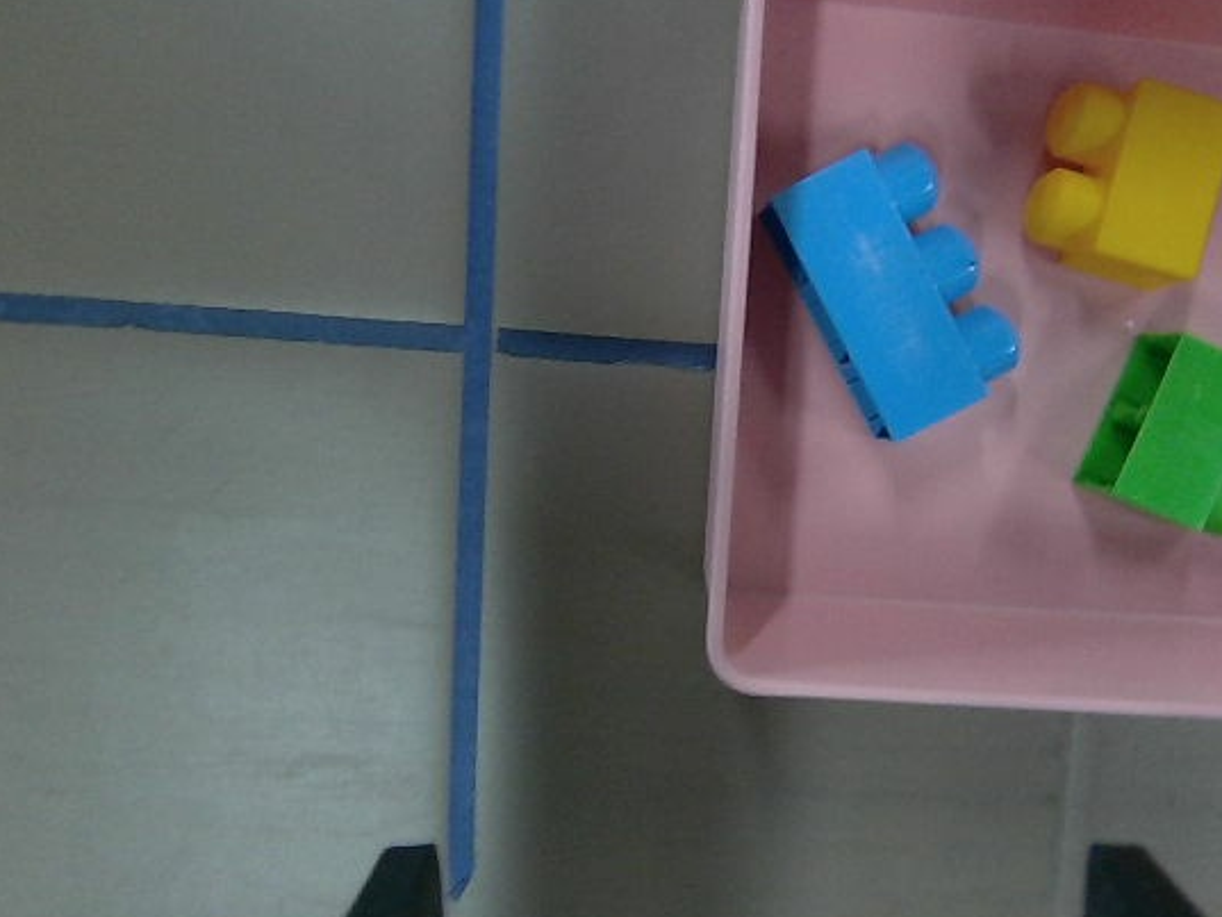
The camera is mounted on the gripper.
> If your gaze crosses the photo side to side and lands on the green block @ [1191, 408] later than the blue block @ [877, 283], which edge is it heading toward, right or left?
Right
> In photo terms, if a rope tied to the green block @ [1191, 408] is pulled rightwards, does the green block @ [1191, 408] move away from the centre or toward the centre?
Away from the centre
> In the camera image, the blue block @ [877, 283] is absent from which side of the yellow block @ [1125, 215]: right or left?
Right
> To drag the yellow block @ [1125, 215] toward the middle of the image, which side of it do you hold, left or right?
Left
